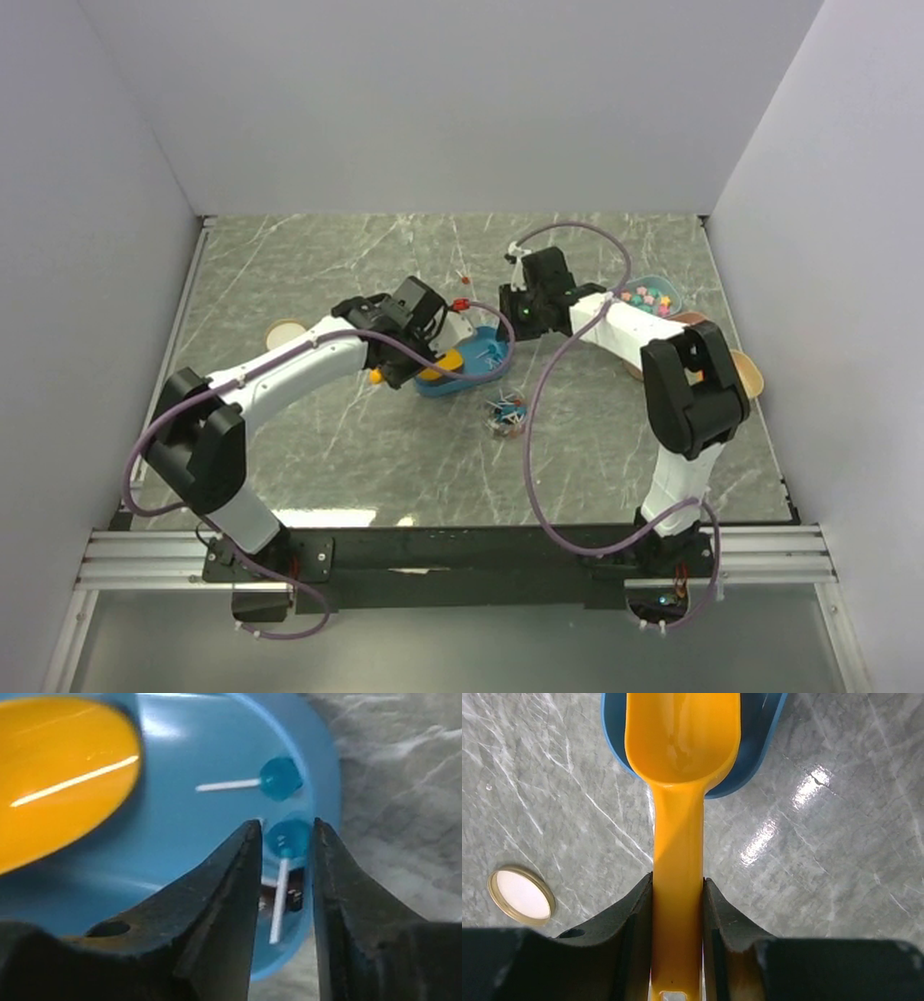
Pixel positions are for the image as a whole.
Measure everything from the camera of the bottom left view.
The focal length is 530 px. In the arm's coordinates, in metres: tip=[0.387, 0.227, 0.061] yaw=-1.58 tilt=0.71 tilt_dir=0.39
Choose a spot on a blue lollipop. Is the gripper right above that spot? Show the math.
Blue lollipop: pixel (289, 842)
Where the gripper would land: (331, 791)
Gap right in the image ≈ -0.011 m
Gap up in the image ≈ -0.016 m
Image right, in the arm's axes = (cos(yaw), sin(yaw)) = (cos(-1.58), sin(-1.58)) = (-0.009, -1.000)
Image up, in the arm's axes = (-sin(yaw), cos(yaw)) = (1.000, -0.009)
Move = gap right × image right + gap up × image up = -0.011 × (-0.009, -1.000) + (-0.016) × (1.000, -0.009) = (-0.016, 0.011) m
Target = tip + move = (0.387, 0.227) + (-0.016, 0.011) = (0.371, 0.238) m
Length of the move = √((-0.016)² + 0.011²) = 0.019 m
Lined up (within 0.02 m)? 0.019 < 0.02, so yes
